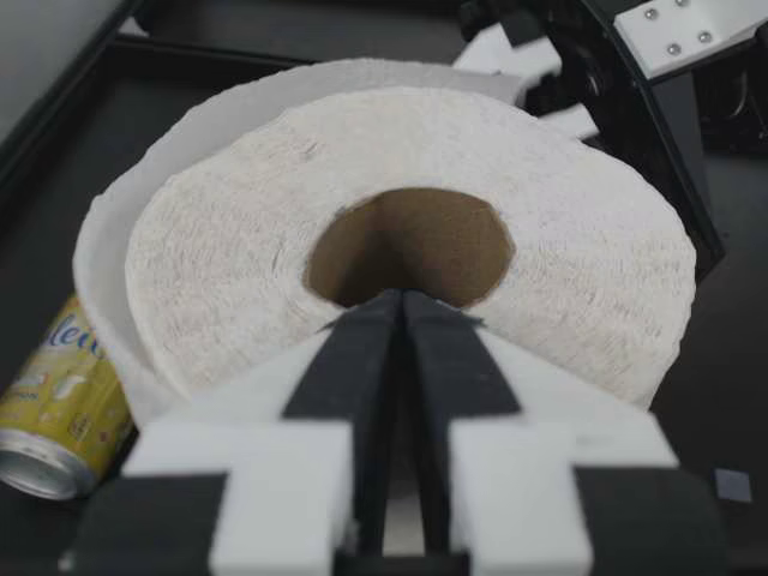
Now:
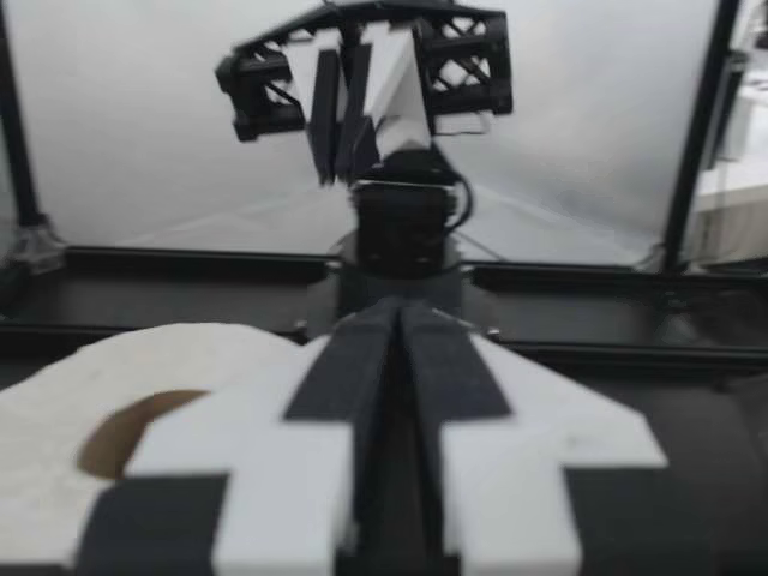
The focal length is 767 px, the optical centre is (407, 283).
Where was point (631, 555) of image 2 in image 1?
on the gripper
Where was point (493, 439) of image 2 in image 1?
on the gripper
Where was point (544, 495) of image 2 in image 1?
on the gripper
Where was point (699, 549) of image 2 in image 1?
on the gripper
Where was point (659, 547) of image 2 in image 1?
on the gripper
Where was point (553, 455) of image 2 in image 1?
on the gripper
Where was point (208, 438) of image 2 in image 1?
on the gripper
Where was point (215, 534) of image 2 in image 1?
on the gripper
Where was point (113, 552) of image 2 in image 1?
on the gripper
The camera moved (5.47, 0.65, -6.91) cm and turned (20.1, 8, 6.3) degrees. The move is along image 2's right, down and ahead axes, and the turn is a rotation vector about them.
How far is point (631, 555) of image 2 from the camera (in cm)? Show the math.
In image 1: it moves with the camera, so can't triangulate
Estimated depth ~ 5.5 cm
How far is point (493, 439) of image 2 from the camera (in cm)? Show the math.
In image 1: it moves with the camera, so can't triangulate
Estimated depth ~ 6.7 cm
